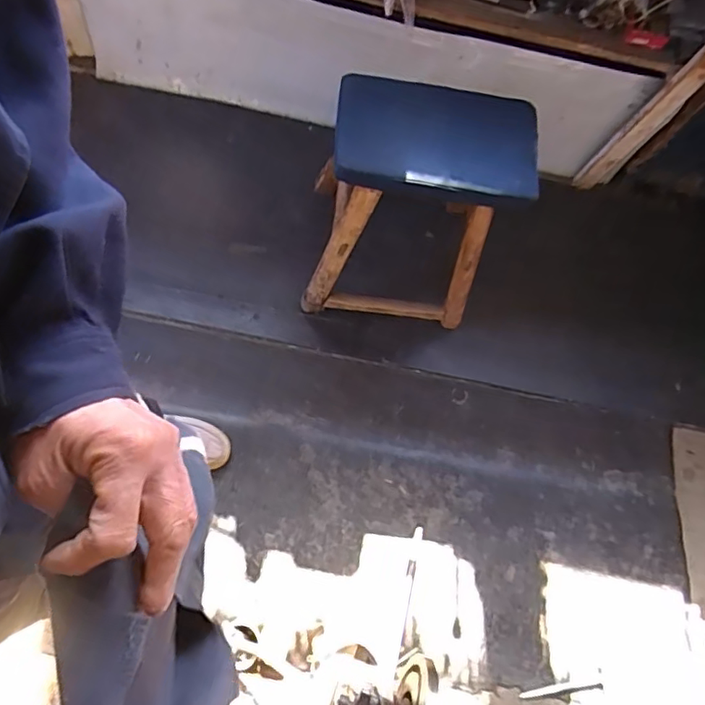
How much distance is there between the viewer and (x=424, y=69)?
118.1cm

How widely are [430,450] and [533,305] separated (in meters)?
0.398

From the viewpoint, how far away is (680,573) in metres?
1.190

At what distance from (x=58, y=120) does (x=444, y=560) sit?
1069 millimetres

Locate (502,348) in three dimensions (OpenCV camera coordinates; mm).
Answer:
(333, -10, 1264)

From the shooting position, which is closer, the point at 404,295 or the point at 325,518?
the point at 325,518

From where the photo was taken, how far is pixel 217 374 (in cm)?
118.3

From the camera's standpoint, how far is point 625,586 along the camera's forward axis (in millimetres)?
1166

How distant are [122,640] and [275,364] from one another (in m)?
0.923

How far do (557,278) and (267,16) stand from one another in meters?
0.835

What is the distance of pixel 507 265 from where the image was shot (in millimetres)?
1248

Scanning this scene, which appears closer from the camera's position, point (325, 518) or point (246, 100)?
point (325, 518)

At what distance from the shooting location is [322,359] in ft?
4.042

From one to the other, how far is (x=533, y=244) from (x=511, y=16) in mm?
459

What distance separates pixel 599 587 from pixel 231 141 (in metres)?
1.224

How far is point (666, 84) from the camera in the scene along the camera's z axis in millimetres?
1053

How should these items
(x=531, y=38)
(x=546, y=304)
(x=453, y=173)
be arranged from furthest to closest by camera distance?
(x=546, y=304) > (x=531, y=38) > (x=453, y=173)

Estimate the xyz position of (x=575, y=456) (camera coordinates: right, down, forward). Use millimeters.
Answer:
(481, 222, 1241)

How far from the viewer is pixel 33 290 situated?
1.016ft

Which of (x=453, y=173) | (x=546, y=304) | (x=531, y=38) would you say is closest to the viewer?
(x=453, y=173)

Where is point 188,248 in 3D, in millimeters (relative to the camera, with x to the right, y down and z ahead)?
(-355, -227, 1213)

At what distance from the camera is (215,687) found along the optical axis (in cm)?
40.4
